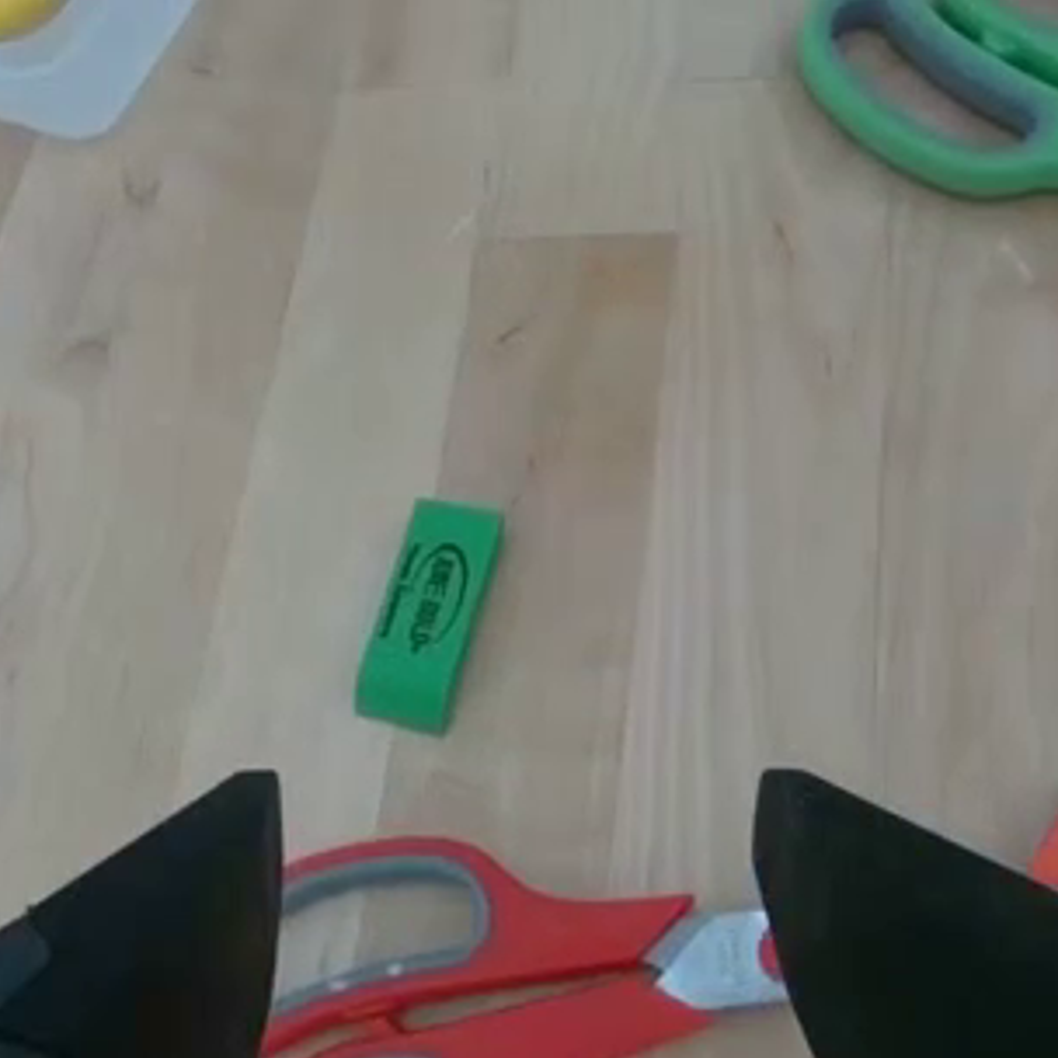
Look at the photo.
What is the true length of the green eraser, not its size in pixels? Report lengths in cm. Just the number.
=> 4.9
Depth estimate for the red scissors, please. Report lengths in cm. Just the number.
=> 19.6
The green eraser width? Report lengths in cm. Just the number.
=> 2.0
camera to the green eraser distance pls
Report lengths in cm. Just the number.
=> 23.5
